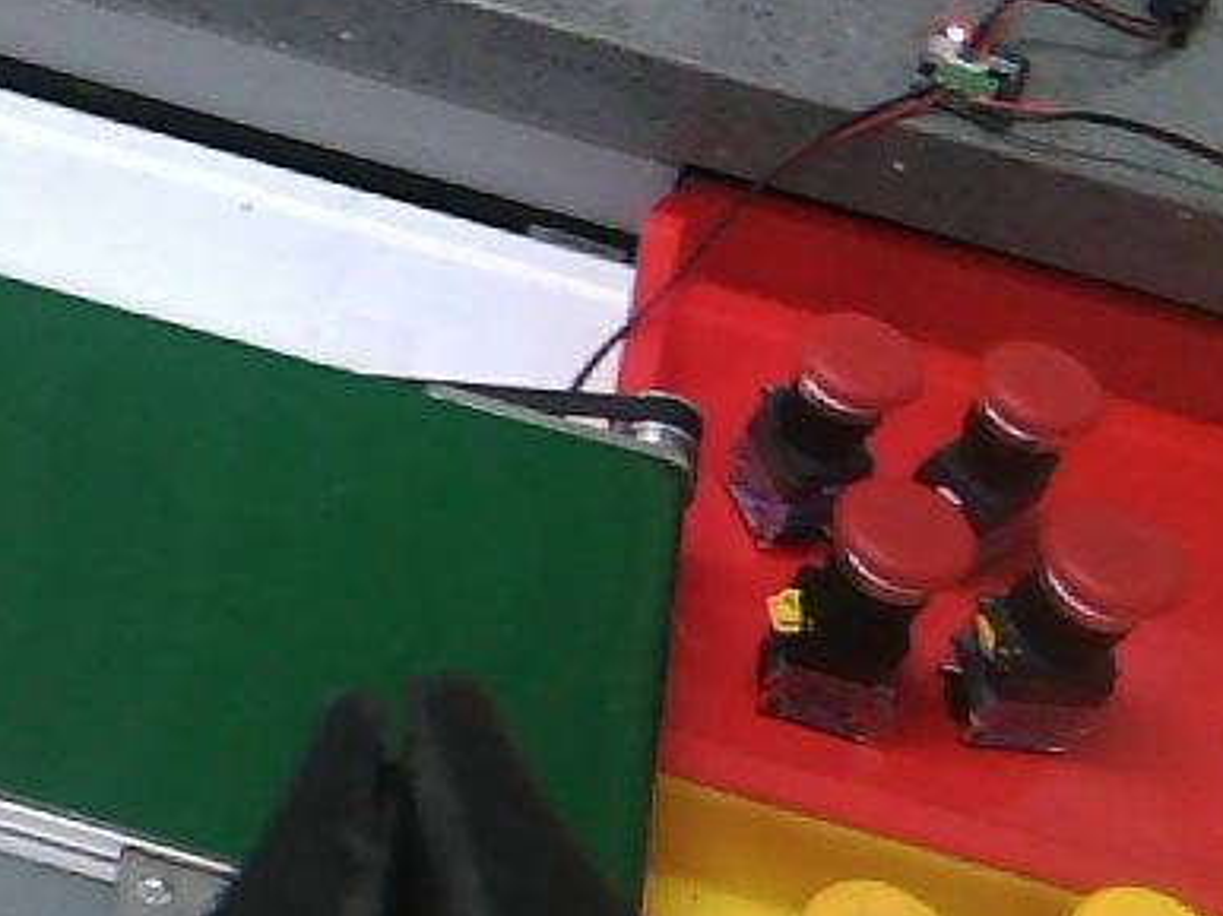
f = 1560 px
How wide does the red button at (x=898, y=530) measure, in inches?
Best guess: 1.4 in.
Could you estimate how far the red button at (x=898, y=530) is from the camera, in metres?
It's roughly 0.418 m from the lens.
